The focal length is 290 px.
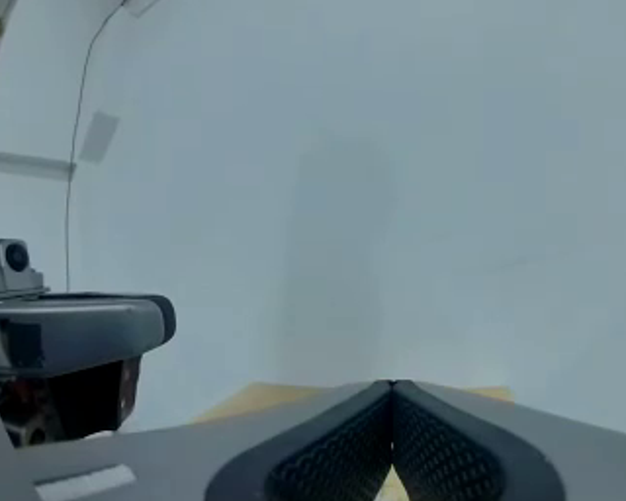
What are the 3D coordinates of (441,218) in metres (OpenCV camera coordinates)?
(0.232, -0.059, 0.501)

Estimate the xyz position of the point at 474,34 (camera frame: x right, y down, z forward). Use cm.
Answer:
(29.8, -43.9, 44.5)

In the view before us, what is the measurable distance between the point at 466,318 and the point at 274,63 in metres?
0.73

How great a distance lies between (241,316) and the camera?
2.442ft

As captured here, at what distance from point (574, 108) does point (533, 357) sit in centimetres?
47.4

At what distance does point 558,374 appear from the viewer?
397 mm

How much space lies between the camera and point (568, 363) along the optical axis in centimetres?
38.8

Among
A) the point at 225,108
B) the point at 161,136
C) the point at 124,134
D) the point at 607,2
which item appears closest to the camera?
the point at 607,2

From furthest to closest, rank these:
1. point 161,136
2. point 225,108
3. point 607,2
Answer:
1. point 161,136
2. point 225,108
3. point 607,2

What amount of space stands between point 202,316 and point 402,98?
0.73 m

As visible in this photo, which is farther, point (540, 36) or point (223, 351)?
point (223, 351)

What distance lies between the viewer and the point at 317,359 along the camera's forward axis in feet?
2.11

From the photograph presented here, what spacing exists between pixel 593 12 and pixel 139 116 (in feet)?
4.34

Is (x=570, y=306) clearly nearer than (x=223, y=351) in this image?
Yes

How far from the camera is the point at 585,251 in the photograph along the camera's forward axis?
370 millimetres

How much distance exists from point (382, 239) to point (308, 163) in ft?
0.77

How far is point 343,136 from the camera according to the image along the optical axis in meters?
0.59

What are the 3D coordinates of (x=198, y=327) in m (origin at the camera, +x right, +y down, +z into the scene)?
(-0.322, 0.212, 0.825)

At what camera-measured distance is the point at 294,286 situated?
26.13 inches

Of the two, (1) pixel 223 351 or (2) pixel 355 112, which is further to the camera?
(1) pixel 223 351

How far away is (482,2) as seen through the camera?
1.407 ft

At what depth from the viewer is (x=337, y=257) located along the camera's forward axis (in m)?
0.61

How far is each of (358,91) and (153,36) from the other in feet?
3.07
